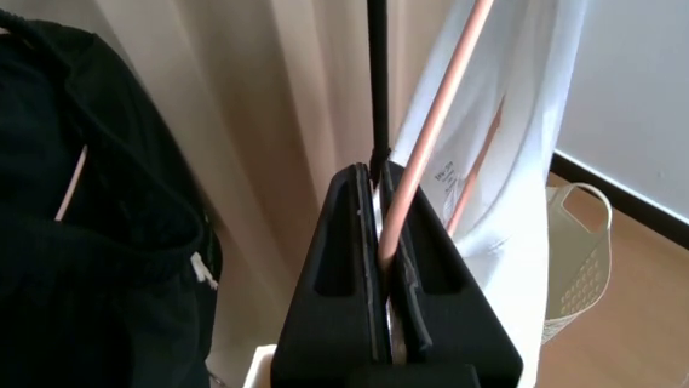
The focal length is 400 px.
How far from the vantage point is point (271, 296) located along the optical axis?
1016 mm

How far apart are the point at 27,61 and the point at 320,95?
471 millimetres

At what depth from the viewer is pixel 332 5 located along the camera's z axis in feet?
1.958

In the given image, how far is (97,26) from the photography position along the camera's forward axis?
44.2 cm

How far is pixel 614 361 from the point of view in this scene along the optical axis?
3.452 feet

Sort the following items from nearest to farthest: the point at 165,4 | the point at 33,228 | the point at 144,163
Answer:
the point at 33,228
the point at 144,163
the point at 165,4

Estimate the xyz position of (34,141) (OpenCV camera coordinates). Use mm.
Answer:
(-222, -38, 278)

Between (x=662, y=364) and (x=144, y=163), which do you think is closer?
(x=144, y=163)

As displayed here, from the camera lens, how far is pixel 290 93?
2.201 feet

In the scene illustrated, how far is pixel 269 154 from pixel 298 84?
5.69 inches

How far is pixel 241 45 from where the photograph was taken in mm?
574

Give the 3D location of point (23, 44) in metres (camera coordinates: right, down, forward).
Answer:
(-0.228, -0.106, 0.276)

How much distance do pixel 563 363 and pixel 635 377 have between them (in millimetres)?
170

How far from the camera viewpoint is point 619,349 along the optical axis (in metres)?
1.073

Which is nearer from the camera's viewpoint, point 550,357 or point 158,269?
point 158,269

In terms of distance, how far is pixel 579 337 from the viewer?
3.642ft

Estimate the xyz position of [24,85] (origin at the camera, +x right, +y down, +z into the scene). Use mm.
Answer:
(-228, -77, 277)

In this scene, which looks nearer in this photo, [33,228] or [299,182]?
[33,228]

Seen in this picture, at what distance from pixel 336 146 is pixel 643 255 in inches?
44.09

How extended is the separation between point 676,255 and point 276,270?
1.252 metres

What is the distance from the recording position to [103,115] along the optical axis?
0.310 m

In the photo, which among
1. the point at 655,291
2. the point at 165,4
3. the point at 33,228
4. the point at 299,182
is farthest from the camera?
the point at 655,291

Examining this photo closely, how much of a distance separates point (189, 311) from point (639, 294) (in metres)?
1.345
